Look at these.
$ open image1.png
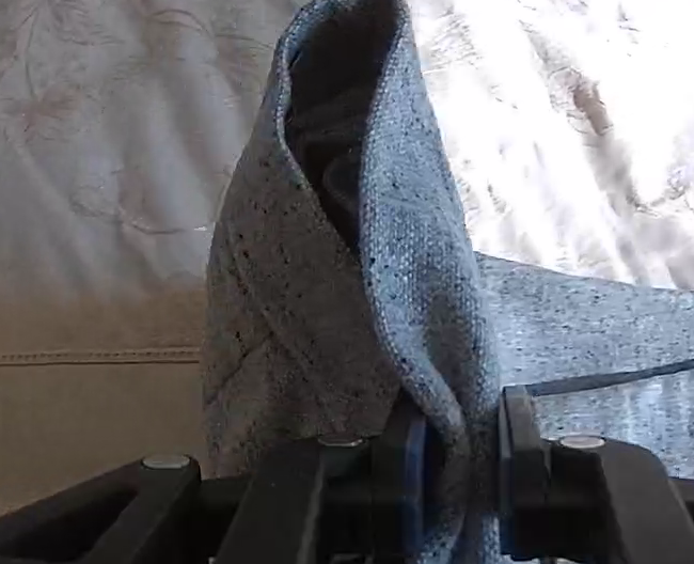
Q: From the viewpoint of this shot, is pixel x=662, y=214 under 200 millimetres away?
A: nope
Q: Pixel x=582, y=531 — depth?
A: 99 millimetres
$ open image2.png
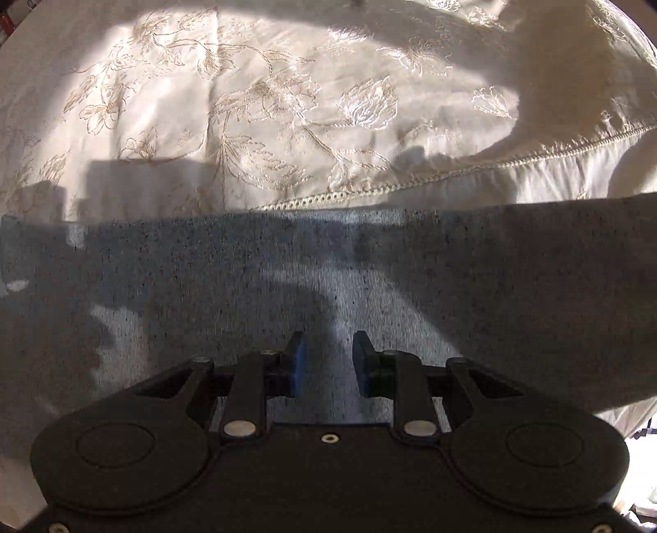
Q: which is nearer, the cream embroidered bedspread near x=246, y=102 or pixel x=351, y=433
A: pixel x=351, y=433
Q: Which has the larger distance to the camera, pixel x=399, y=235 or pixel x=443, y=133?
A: pixel x=443, y=133
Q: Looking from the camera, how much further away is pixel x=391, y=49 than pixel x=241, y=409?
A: 187 millimetres
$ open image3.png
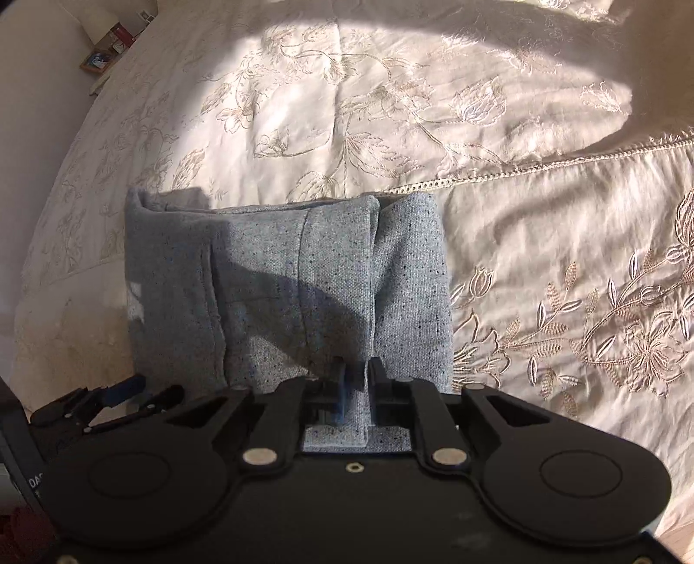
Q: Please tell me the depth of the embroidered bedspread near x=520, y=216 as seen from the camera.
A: 201 millimetres
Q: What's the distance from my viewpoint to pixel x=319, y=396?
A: 96 millimetres
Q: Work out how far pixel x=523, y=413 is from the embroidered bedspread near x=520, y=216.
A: 167 millimetres
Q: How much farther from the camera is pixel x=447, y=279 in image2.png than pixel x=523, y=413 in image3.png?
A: 116 millimetres
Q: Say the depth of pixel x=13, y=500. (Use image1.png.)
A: 340 millimetres
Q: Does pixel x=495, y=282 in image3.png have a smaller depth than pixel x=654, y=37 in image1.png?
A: yep
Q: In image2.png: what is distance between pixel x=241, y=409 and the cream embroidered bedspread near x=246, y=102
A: 240 millimetres
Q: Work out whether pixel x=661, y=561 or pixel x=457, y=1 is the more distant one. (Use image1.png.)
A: pixel x=457, y=1
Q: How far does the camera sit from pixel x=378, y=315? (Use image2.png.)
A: 184 millimetres
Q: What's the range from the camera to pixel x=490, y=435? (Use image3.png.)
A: 66 millimetres
